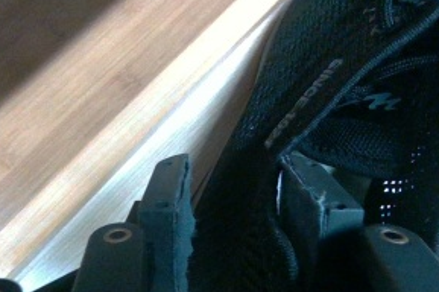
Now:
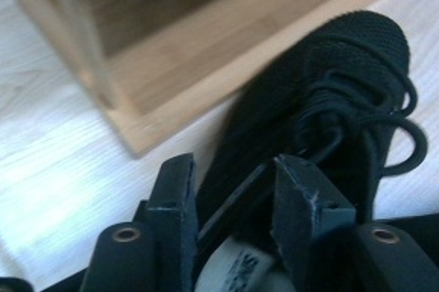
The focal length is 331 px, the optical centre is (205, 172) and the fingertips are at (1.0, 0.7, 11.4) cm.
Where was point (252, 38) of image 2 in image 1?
[107, 108]
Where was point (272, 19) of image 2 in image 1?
[132, 72]
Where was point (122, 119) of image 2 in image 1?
out of view
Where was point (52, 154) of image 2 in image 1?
out of view
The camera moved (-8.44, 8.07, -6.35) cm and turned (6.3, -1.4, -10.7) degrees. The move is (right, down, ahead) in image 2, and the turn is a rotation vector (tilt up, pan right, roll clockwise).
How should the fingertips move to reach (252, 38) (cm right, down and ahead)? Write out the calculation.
In image 1: (107, 108)
Lens distortion: small
Corrected for the turn = (107, 108) rotated by (-6.3, 1.4, 10.7) degrees = (127, 129)
Disparity in x = 127 - 252 = -125 px
Pixels from centre = 127 - 205 = -78 px
Depth = (focal length · move right - pixels from centre · move ahead) / disparity = (331 · (-8.44) - (-78) · (-6.35)) / (-125) = (-2793.64 - 495.3) / (-125) = -3288.94 / (-125) = 26.3 cm
Right of the camera = (x - centre x) · depth / focal length = (252 - 205) · 26.3 / 331 = 3.7 cm
Down from the camera = (y - centre y) · depth / focal length = (38 - 172) · 26.3 / 331 = -10.6 cm
From the fingertips = (right, down, depth) - fingertips = (3.7, -10.6, 26.3) - (1.0, 0.7, 11.4) = (2.7, -11.3, 14.9) cm
Is that point where the fingertips would close? no
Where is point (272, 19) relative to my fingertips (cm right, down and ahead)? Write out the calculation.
In image 1: (132, 72)
Lens distortion: small
Corrected for the turn = (132, 72) rotated by (-6.3, 1.4, 10.7) degrees = (158, 100)
Disparity in x = 158 - 272 = -114 px
Pixels from centre = 158 - 205 = -47 px
Depth = (focal length · move right - pixels from centre · move ahead) / disparity = (331 · (-8.44) - (-47) · (-6.35)) / (-114) = (-2793.64 - 298.45) / (-114) = -3092.09 / (-114) = 27.1 cm
Right of the camera = (x - centre x) · depth / focal length = (272 - 205) · 27.1 / 331 = 5.5 cm
Down from the camera = (y - centre y) · depth / focal length = (19 - 172) · 27.1 / 331 = -12.5 cm
From the fingertips = (right, down, depth) - fingertips = (5.5, -12.5, 27.1) - (1.0, 0.7, 11.4) = (4.5, -13.2, 15.7) cm
Is that point where the fingertips would close? no
